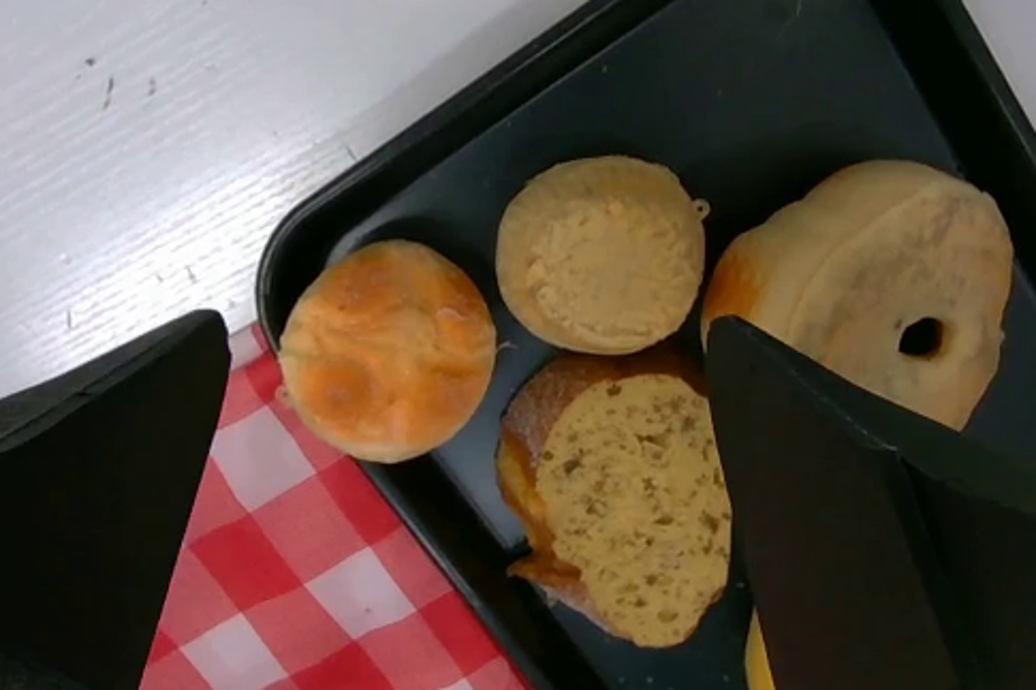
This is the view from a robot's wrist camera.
- check: width of the rim bun < 0.03 meters? Yes or no?
- No.
- Need depth of the rim bun from the camera. A rough figure will do.
- It's 0.25 meters away.
